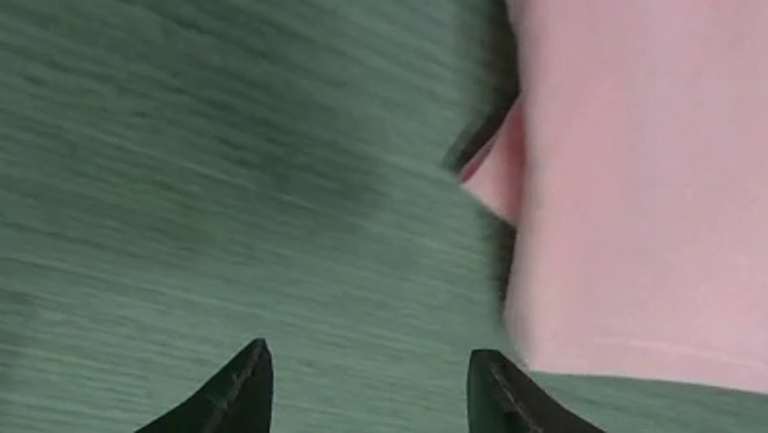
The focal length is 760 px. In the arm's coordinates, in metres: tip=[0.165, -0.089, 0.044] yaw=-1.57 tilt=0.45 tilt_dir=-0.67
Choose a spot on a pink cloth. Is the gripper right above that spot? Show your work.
Pink cloth: at (749, 160)
Going straight down, the gripper lands at: (332, 276)
Offset right in the picture ≈ 0.110 m
Offset up in the picture ≈ 0.017 m
Picture right, in the arm's axes = (cos(yaw), sin(yaw)) = (cos(-1.57), sin(-1.57)) = (0.001, -1.000)
Picture up, in the arm's axes = (-sin(yaw), cos(yaw)) = (1.000, 0.001)
Move = offset right × picture right + offset up × picture up = 0.110 × (0.001, -1.000) + 0.017 × (1.000, 0.001) = (0.017, -0.110) m
Target = tip + move = (0.165, -0.089) + (0.017, -0.110) = (0.182, -0.199) m
Distance to move = √(0.017² + (-0.110)²) = 0.111 m
Lined up (within 0.02 m)? 0.111 ≥ 0.02, so no
